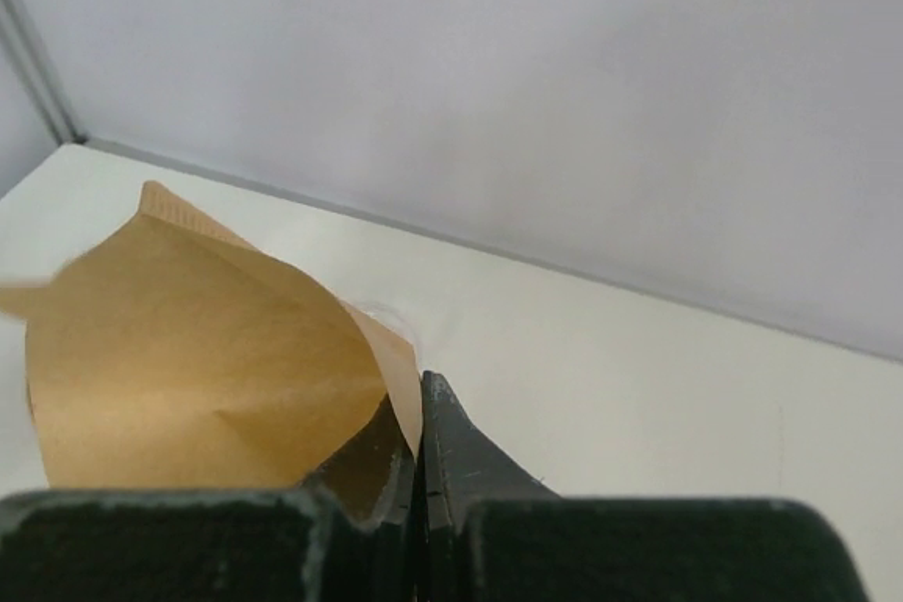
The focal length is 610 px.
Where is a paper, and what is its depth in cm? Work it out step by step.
Pixel: (194, 363)
Edge pixels: (29, 382), (340, 302)
Size in pixels = √((340 − 29)² + (382 − 302)²) = 321 px
True size ≈ 8.0 cm
Depth = focal length × true size / size in pixels = 610 × 8.0 / 321 = 15.2 cm
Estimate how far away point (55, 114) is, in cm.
77.6
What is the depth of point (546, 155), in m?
0.576
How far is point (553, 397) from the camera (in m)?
0.563
